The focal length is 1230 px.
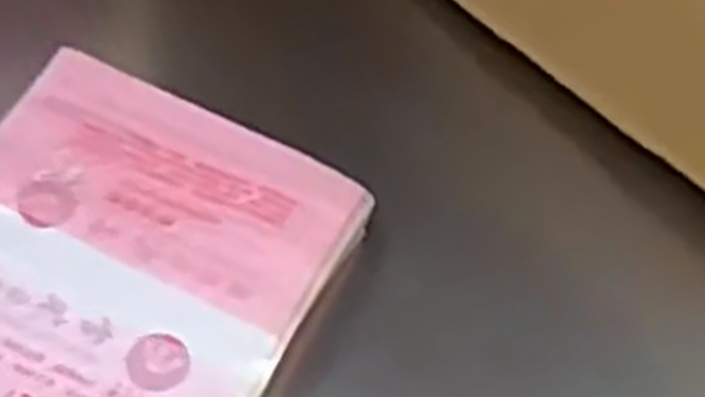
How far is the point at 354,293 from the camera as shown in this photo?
0.676m

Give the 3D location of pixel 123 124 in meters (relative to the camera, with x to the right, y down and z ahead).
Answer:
(-0.080, -0.026, 0.427)

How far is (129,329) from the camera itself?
382mm

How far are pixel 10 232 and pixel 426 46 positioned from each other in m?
0.223

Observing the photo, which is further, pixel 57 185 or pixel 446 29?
pixel 446 29

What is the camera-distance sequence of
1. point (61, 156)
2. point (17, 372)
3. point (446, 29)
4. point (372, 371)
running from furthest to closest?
point (372, 371) > point (446, 29) > point (61, 156) > point (17, 372)

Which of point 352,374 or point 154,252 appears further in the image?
point 352,374

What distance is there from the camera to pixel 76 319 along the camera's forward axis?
0.380 meters

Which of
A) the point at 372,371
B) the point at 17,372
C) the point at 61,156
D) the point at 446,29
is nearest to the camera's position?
the point at 17,372

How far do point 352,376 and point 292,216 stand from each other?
0.318 meters

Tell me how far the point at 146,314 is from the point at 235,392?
0.039 m

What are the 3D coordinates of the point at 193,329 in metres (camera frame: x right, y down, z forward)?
(-0.050, 0.041, 0.382)

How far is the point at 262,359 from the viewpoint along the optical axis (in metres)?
0.376

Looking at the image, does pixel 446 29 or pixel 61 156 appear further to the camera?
pixel 446 29

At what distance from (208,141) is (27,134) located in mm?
62

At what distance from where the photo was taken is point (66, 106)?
0.427 m

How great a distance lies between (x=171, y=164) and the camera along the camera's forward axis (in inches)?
16.39

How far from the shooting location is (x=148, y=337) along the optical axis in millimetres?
380

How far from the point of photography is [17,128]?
417 mm

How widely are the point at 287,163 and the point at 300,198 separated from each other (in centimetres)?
1.7

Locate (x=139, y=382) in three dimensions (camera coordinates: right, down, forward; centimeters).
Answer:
(-6.5, 5.7, 37.2)

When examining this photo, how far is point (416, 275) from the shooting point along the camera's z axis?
669mm
